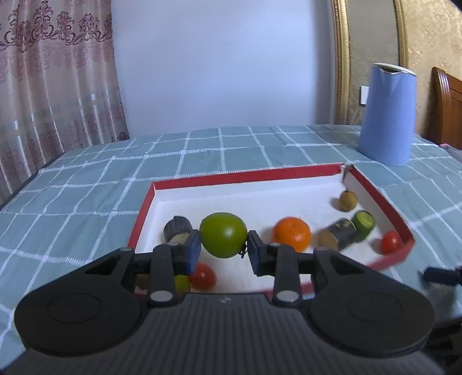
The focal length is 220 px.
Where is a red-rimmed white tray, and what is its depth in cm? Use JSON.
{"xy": [260, 197], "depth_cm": 31.1}
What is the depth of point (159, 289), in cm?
6.4
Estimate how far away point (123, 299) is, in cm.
5.5
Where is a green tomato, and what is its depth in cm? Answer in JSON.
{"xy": [222, 231], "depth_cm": 13.9}
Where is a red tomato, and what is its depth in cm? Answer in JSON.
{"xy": [390, 244], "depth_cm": 18.4}
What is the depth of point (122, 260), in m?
0.081
